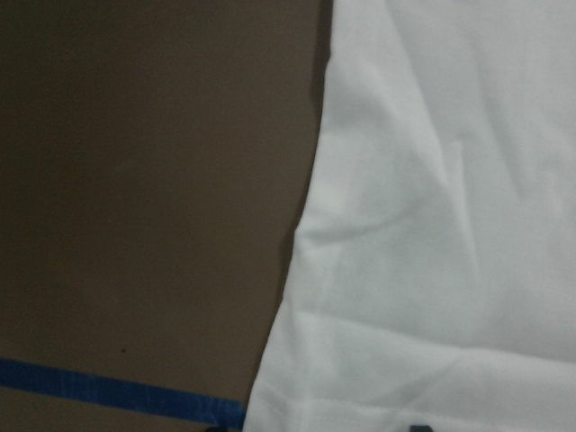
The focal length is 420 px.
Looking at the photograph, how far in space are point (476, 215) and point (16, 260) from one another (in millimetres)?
156

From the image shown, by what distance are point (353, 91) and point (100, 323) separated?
11.5cm

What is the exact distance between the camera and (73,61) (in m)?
0.135

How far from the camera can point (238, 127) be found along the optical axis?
13.9cm

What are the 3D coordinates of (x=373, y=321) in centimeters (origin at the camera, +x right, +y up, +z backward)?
(2.9, -3.6, -14.5)

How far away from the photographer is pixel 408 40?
5.45 inches

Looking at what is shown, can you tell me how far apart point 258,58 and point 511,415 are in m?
0.153

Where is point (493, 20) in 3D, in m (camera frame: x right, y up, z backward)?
(0.069, 0.066, -0.139)

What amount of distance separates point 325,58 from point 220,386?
117 mm

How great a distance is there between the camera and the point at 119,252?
5.53 inches

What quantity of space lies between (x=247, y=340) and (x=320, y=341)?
0.025 meters

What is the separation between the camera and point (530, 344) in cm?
14.8

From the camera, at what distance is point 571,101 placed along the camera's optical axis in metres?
0.142

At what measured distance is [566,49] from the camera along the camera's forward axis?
0.463ft

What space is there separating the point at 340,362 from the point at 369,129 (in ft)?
0.263

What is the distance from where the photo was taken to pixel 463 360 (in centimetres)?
14.6

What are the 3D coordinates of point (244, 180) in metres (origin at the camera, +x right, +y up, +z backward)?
(-0.015, 0.013, -0.141)

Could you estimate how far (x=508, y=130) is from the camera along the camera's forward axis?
0.467ft
